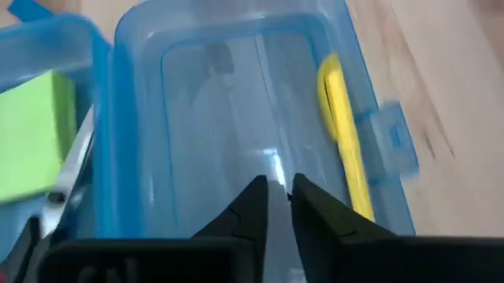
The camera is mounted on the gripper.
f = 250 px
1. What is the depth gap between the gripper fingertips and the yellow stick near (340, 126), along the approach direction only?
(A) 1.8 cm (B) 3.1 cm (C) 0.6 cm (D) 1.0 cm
(B) 3.1 cm
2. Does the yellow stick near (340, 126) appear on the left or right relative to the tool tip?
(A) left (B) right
(B) right
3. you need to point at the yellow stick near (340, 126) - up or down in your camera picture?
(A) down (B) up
(B) up
